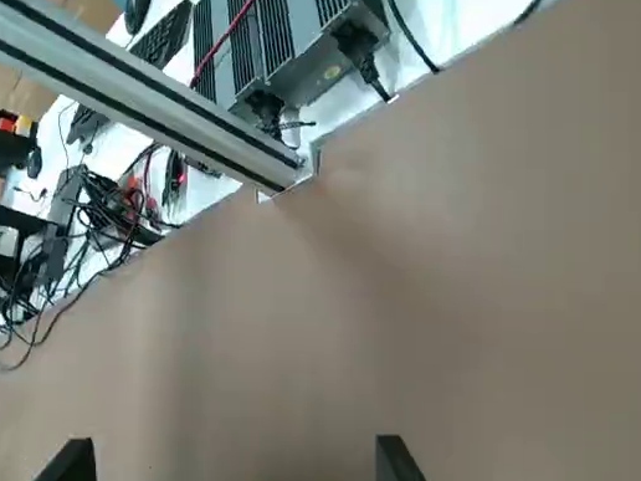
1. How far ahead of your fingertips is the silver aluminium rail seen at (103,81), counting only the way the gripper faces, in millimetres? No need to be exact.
202 millimetres
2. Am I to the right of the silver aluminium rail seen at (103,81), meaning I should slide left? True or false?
True
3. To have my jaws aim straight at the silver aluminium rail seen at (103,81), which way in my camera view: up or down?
Up
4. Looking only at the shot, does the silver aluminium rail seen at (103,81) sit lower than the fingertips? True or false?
False
